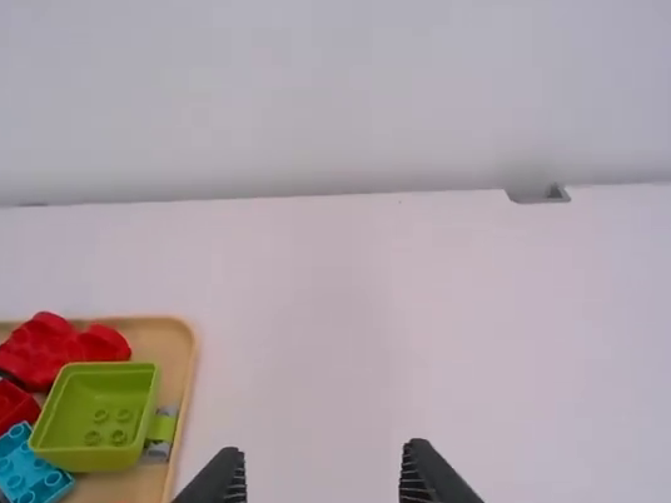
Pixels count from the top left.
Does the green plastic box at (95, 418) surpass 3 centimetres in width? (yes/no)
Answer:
Yes.
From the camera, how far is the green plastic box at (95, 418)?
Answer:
0.315 metres.
